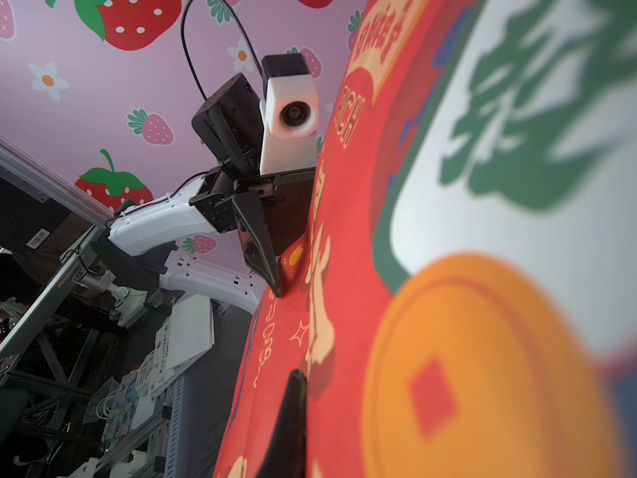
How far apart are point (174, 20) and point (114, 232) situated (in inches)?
16.77

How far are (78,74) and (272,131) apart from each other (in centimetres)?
61.5

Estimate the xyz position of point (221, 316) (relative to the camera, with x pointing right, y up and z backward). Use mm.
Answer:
(-311, -228, -838)

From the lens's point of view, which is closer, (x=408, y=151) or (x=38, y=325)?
(x=408, y=151)

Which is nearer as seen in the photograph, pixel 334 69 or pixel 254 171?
pixel 254 171

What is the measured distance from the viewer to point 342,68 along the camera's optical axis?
66.6cm

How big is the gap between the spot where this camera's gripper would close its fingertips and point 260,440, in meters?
0.025

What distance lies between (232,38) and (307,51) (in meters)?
0.172

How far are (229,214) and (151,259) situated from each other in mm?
225

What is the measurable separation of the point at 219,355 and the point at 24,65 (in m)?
0.728

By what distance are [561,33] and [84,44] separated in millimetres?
746

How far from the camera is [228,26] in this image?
552 mm

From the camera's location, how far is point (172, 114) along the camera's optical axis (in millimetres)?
597

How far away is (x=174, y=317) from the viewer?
89.0 cm

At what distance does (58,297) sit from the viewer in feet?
2.330

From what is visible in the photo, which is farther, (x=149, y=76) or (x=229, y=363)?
(x=229, y=363)

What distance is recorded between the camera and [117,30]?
50.0cm

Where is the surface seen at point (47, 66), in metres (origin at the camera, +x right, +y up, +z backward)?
(-0.533, 0.316, -0.493)

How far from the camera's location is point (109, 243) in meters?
0.391

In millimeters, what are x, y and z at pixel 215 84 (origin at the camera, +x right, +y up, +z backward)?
(-238, 331, -596)

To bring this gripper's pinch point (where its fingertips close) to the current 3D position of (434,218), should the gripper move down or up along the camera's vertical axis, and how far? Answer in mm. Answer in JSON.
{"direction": "up", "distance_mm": 53}

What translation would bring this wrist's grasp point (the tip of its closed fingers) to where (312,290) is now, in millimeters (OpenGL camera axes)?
(1, 29, -16)

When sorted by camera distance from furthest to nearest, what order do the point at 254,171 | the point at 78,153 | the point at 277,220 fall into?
1. the point at 78,153
2. the point at 254,171
3. the point at 277,220

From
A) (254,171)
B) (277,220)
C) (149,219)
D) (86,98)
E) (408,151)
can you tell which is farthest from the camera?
(86,98)

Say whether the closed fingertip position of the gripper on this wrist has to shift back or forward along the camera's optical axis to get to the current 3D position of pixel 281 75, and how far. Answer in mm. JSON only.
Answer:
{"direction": "forward", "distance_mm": 78}

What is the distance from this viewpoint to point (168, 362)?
30.59 inches

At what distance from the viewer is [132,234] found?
1.249 ft
